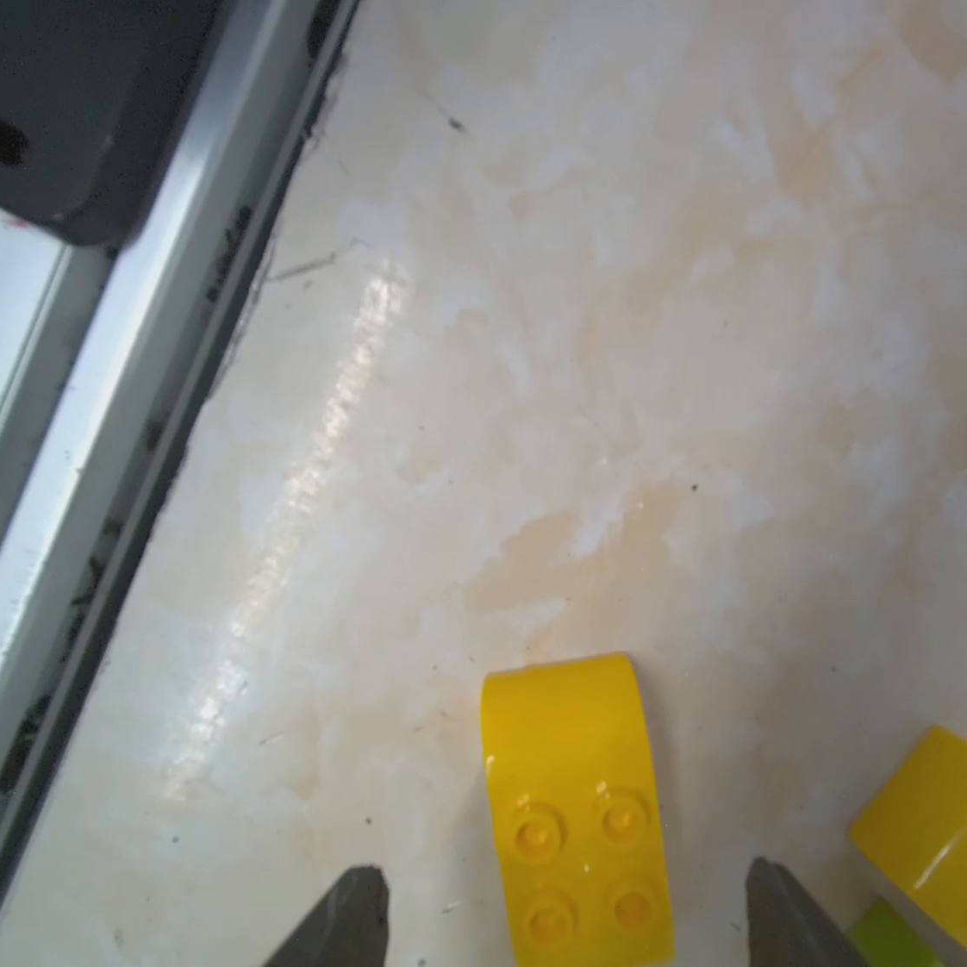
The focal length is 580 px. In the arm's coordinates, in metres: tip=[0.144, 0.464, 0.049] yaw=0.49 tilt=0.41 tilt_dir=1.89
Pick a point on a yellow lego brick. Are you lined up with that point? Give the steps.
Yellow lego brick: at (577, 824)
Spot straight below the gripper: (570, 845)
Error right in the picture ~ 0.001 m
Error up in the picture ~ 0.003 m
Picture right, in the arm's axes = (cos(yaw), sin(yaw)) = (cos(0.49), sin(0.49)) = (0.882, 0.471)
Picture up, in the arm's axes = (-sin(yaw), cos(yaw)) = (-0.471, 0.882)
Move = error right * picture right + error up * picture up = 0.001 * (0.882, 0.471) + 0.003 * (-0.471, 0.882) = (-0.001, 0.003) m
Goal = tip + move = (0.144, 0.464) + (-0.001, 0.003) = (0.143, 0.467) m
Length of the move = sqrt((-0.001)**2 + 0.003**2) = 0.003 m
Lined up (within 0.02 m)? 0.003 < 0.02, so yes
